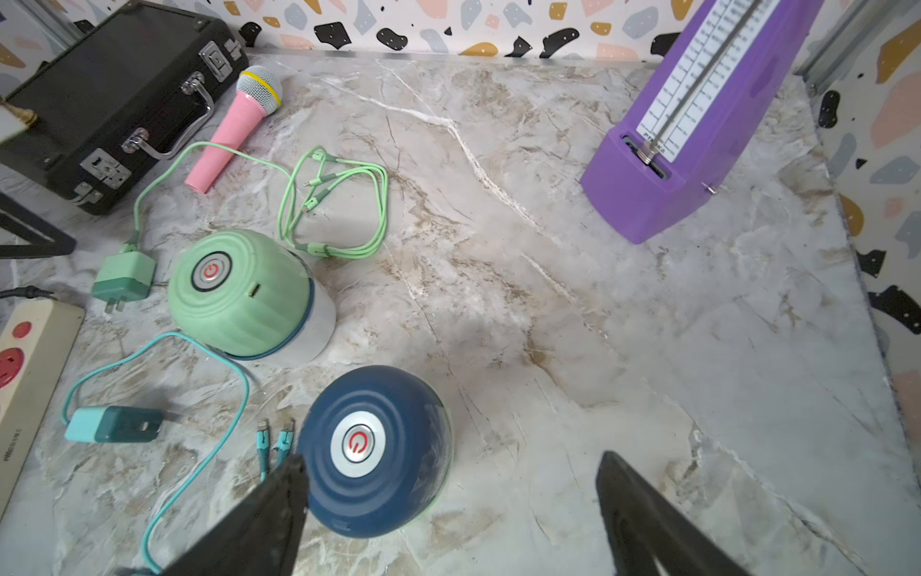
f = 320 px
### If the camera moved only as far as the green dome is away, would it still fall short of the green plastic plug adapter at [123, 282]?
Yes

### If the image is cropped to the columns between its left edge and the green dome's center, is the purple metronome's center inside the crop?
No

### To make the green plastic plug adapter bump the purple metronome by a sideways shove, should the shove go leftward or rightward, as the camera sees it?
Rightward

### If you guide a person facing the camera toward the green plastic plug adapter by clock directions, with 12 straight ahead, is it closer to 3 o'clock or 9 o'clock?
3 o'clock

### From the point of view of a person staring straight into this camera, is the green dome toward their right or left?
Right

